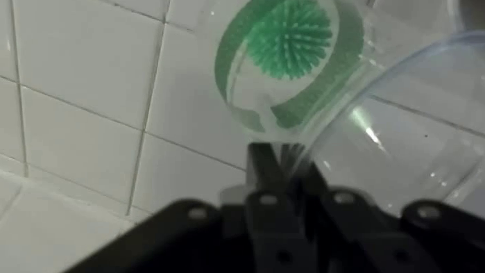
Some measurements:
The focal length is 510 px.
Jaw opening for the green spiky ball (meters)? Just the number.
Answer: 0.030
